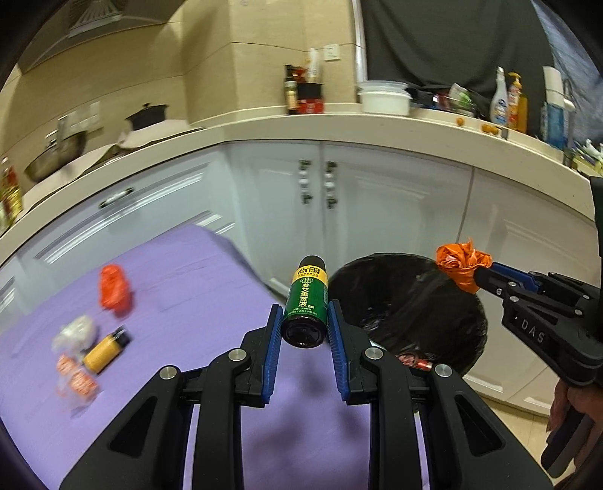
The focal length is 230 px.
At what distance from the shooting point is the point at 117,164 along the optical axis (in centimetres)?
44.0

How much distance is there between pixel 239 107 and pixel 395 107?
58.1 centimetres

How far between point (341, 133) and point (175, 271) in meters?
0.400

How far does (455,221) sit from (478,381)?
20.76 inches

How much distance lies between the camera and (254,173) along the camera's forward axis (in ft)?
2.320

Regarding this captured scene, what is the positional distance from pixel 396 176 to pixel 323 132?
184 millimetres

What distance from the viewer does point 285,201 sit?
0.677 metres

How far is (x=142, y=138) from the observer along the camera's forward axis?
1.826 feet

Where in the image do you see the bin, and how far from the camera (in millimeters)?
(411, 313), 401 millimeters

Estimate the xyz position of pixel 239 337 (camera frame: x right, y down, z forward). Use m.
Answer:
(-0.063, 0.081, 0.209)

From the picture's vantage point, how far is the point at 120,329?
0.187 meters

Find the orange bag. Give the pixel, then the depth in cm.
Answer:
[462, 264], 17.2 cm

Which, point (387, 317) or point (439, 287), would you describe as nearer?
point (439, 287)

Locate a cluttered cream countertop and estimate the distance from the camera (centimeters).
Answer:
(339, 126), 42.0 centimeters

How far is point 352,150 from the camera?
45.9cm

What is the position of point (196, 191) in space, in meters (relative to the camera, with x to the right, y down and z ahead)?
(-0.366, -0.209, 0.698)

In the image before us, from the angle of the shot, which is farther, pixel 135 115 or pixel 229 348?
pixel 135 115

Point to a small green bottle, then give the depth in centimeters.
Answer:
(306, 302), 11.6 centimeters

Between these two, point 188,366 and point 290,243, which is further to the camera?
point 290,243

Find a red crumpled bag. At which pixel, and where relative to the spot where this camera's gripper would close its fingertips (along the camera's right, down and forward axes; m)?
(114, 290), offset (-0.235, 0.011, 0.080)

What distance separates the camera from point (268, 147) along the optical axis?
0.608m

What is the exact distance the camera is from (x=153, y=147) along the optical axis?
511 mm

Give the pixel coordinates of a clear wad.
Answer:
(77, 332)
